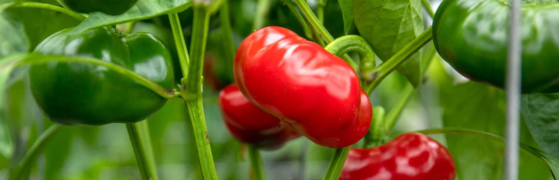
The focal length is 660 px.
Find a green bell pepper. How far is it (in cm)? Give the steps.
Location: (97, 81)
Edges: (30, 85), (172, 69)
Apparent size = sqrt((172 - 30)^2 + (85 - 69)^2) = 143 px
True size: about 7.1 cm
Distance = focal length * true size / apparent size = 660 * 7.1 / 143 = 32.8 cm
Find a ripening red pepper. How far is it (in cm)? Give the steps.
Location: (302, 87)
Edges: (241, 43), (366, 131)
Apparent size = sqrt((366 - 241)^2 + (131 - 43)^2) = 153 px
True size: about 7.1 cm
Distance = focal length * true size / apparent size = 660 * 7.1 / 153 = 30.6 cm
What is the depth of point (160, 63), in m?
0.336
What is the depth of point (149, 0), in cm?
30.2
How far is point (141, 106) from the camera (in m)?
0.329
